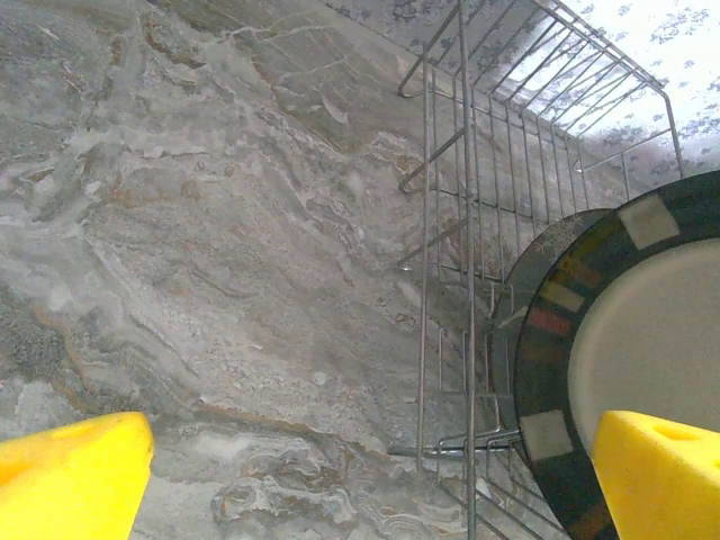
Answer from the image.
> What distance is point (143, 152) from the camera at? Tell me briefly.
Estimated at 31.0 centimeters.
> Estimate depth: point (74, 250). Tell me briefly.
Roughly 27.4 centimeters from the viewpoint.
> Depth to point (221, 411), please. Answer in a sentence.
The camera is 29.4 centimeters from point (221, 411).
> distance camera point (224, 506)
Answer in a sentence.
Its depth is about 28.1 centimeters.
> how much further is point (297, 122) than point (145, 219) from the cam
Tell me briefly.
Close to 8.1 centimeters.
